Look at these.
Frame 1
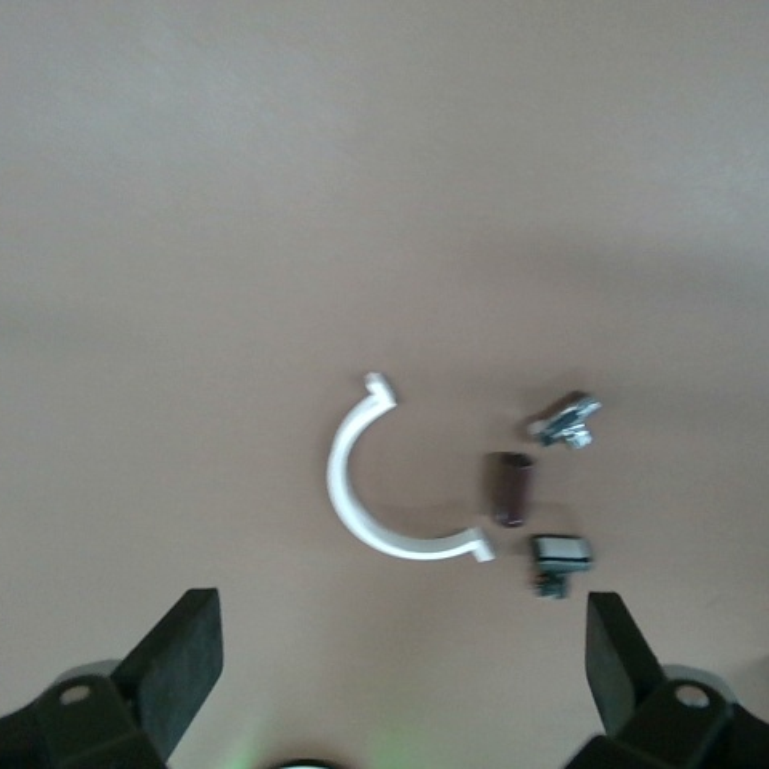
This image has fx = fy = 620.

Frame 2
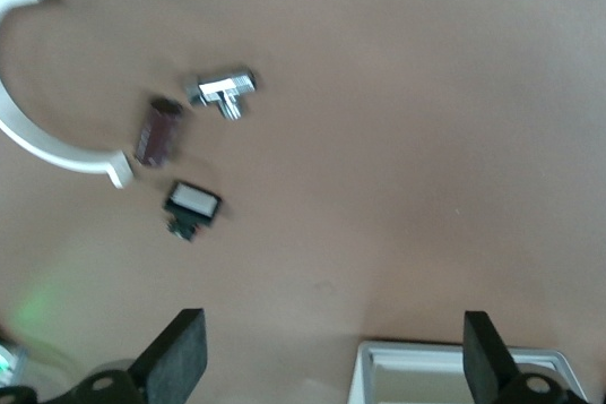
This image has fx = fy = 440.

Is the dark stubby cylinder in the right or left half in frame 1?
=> right
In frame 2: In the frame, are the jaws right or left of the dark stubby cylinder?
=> right
